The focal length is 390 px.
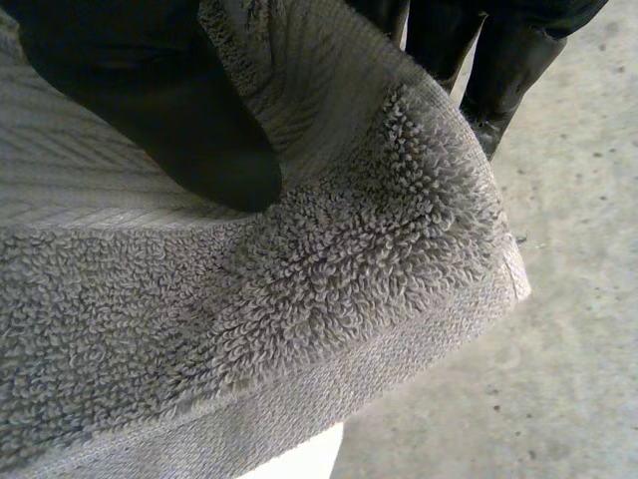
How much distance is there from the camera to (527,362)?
0.51 meters

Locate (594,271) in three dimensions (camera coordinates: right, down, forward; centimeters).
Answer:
(34.0, 4.3, 47.3)

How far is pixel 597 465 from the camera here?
0.50 meters

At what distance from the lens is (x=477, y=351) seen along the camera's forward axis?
0.52 metres

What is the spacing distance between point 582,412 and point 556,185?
0.29 metres

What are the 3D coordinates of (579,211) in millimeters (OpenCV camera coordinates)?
(319, -30, 470)

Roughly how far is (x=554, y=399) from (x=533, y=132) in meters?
0.34

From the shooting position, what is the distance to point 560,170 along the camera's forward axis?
18.52 inches

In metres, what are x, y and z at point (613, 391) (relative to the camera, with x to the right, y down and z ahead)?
(0.370, 0.193, 0.483)

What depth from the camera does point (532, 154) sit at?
0.48 meters

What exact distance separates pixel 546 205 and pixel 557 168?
1.79 inches

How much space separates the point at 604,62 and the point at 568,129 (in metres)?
0.08

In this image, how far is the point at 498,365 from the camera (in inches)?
20.27

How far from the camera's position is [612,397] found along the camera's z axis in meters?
0.48

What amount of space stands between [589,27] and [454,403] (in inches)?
19.42

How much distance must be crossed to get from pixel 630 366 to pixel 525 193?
0.25 meters

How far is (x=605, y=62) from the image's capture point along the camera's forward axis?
446 mm

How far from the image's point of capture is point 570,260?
18.84 inches
